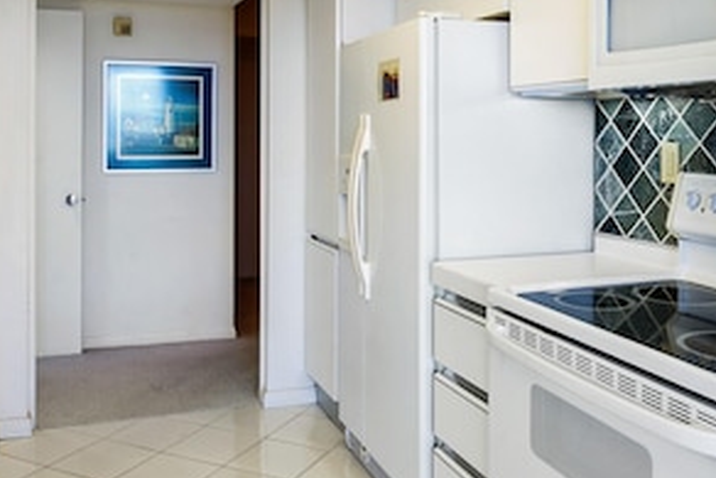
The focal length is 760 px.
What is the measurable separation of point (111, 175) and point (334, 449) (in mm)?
2313

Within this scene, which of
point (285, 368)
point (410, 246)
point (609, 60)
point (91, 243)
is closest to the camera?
point (609, 60)

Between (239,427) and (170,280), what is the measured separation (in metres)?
1.56

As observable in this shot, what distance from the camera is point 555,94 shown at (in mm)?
2275

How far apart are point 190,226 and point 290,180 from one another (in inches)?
51.9

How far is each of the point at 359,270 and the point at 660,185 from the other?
1.05 metres

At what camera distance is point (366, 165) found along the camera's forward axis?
8.80 feet

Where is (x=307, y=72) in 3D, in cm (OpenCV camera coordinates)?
(-24, -81, 358)

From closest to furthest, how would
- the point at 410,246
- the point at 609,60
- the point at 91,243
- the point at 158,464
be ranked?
1. the point at 609,60
2. the point at 410,246
3. the point at 158,464
4. the point at 91,243

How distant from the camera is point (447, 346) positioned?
228 cm

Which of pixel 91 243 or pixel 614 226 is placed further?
pixel 91 243

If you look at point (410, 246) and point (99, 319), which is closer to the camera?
point (410, 246)

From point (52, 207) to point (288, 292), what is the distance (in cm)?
159

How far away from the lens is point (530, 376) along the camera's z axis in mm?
1731

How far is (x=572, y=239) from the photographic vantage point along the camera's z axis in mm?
2486

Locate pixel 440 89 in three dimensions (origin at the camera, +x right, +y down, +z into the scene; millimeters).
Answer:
(250, -461, 2279)

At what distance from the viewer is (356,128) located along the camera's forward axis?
2.85 meters

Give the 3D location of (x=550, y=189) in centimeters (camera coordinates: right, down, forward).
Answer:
(62, -16, 244)

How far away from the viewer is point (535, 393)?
174 cm

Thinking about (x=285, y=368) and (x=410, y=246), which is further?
(x=285, y=368)

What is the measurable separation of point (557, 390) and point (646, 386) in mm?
277

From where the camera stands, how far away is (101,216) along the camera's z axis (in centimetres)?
457

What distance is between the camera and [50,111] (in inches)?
166
